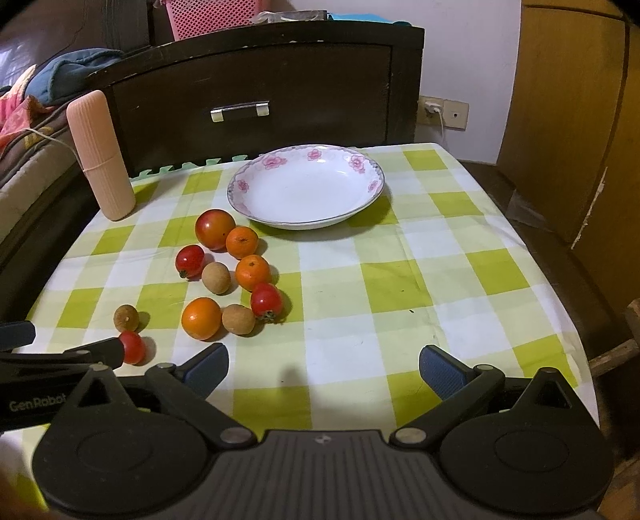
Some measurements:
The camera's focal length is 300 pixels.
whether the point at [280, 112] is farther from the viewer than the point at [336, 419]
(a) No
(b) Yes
b
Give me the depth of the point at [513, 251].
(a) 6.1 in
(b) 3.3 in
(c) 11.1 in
c
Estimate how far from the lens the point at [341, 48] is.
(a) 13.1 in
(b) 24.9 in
a
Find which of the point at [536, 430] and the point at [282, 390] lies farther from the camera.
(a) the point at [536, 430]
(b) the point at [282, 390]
b
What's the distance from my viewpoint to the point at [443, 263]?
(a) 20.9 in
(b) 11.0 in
b
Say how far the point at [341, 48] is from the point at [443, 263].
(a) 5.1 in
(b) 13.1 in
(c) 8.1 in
b
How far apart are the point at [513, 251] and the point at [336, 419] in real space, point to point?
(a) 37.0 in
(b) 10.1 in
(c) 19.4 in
b
